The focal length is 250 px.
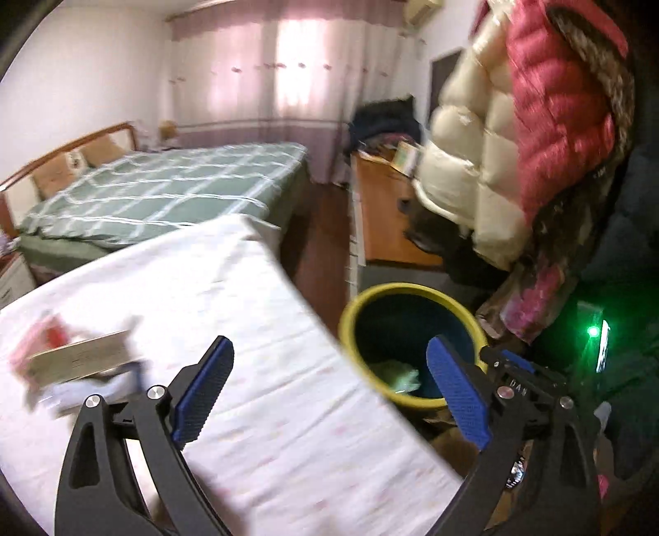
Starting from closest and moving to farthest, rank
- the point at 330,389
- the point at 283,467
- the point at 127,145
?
the point at 283,467, the point at 330,389, the point at 127,145

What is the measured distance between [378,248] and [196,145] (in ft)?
9.86

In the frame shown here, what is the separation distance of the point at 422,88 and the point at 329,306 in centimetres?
218.1

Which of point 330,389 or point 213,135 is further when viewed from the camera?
point 213,135

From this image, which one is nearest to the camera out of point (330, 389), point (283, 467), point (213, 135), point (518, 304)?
point (283, 467)

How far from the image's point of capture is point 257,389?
0.730 feet

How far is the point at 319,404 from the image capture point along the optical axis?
218mm

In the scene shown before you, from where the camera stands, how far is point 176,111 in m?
2.36

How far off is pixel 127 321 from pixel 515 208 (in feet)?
1.94

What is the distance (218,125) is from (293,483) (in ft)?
10.85

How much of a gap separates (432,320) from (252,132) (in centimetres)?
291.0

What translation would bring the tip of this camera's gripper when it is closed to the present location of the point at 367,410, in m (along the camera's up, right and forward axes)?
(-0.098, 0.038, 0.084)

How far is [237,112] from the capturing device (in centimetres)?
240.8

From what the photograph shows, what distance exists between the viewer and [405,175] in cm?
151.6

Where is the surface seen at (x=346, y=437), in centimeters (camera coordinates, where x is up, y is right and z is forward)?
(-14.9, 1.7, 19.2)

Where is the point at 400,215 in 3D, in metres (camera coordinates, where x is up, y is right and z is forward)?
(0.227, 0.296, 0.983)

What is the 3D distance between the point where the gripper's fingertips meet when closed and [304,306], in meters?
0.19

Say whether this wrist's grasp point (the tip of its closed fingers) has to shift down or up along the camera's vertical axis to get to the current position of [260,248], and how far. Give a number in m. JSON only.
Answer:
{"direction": "up", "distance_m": 0.074}

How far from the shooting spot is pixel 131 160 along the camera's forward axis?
5.677 ft

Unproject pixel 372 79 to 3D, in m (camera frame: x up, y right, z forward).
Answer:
(2.175, 0.511, 2.224)

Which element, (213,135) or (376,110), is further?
(213,135)

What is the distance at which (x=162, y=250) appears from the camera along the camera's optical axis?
36.0 cm

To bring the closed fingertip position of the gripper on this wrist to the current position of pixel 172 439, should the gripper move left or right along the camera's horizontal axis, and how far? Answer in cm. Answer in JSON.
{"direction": "left", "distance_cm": 4.6}

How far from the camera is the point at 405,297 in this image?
0.44 meters

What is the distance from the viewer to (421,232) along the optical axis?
768 millimetres

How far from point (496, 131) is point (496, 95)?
67 millimetres
